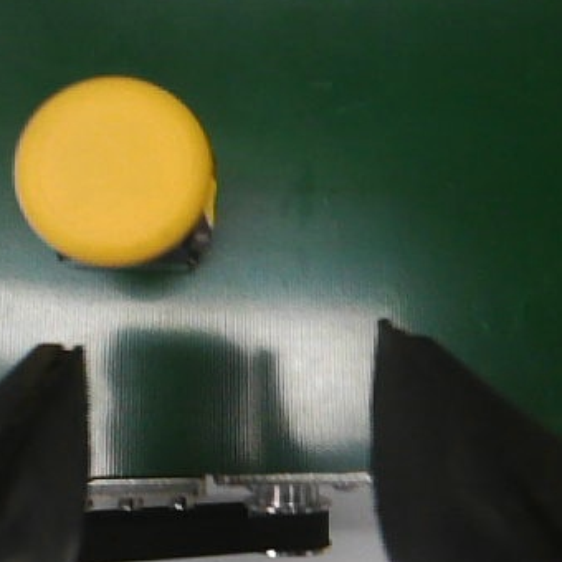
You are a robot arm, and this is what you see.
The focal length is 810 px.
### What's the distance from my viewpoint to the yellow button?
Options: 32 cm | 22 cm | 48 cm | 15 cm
15 cm

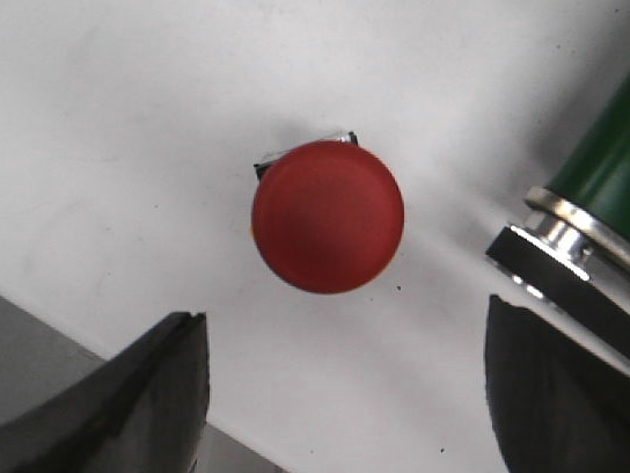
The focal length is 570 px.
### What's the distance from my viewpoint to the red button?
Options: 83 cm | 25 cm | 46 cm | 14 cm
14 cm

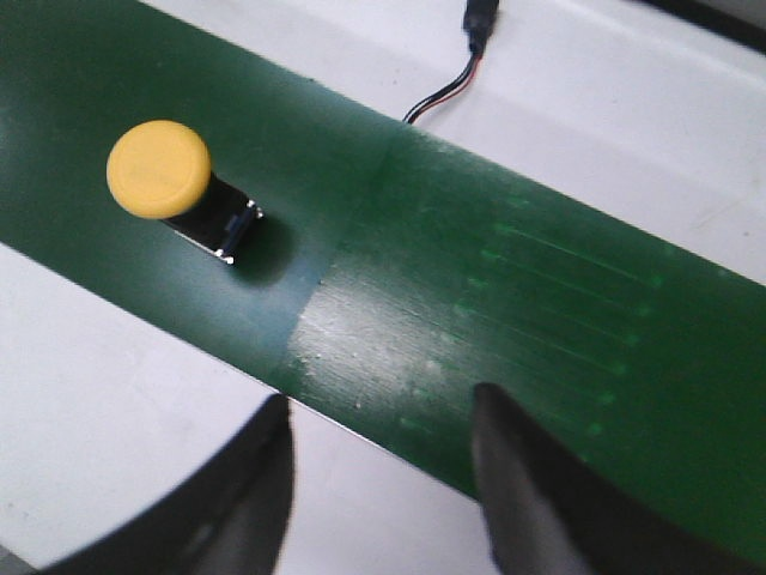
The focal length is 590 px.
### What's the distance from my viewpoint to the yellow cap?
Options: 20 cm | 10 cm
20 cm

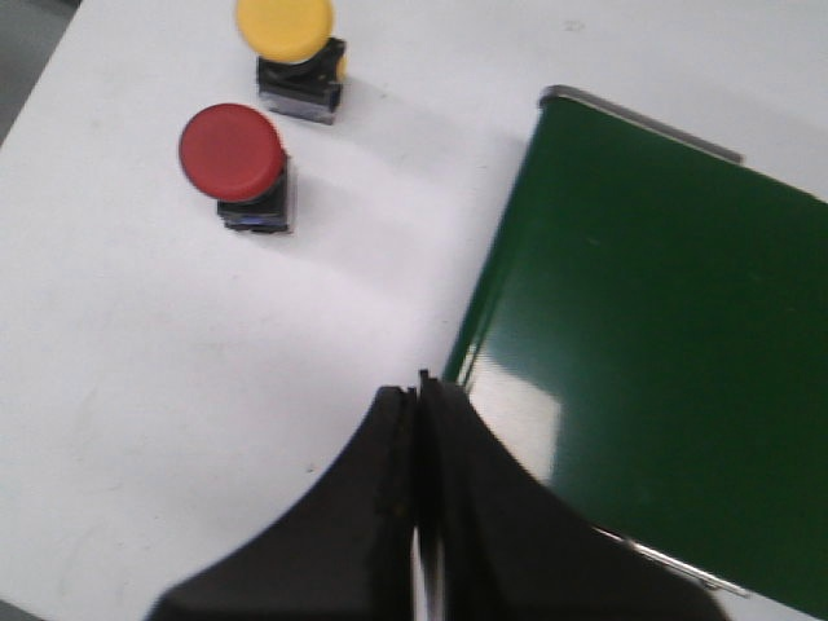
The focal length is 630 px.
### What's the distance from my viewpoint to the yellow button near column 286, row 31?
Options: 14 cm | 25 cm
25 cm

